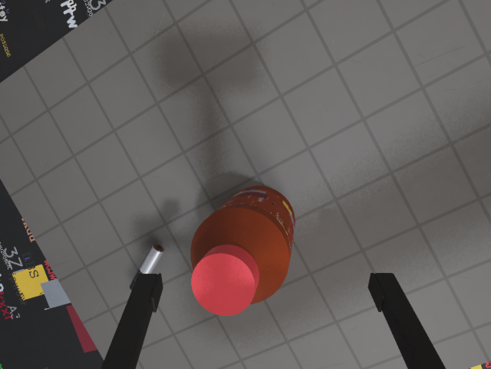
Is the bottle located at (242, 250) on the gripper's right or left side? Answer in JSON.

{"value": "left"}

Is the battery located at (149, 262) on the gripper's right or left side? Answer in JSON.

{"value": "left"}

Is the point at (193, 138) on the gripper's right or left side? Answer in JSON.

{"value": "left"}

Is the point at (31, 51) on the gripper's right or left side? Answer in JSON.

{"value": "left"}

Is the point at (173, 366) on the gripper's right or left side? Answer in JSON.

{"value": "left"}

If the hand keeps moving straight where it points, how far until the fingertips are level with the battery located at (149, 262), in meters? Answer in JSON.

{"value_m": 0.099}

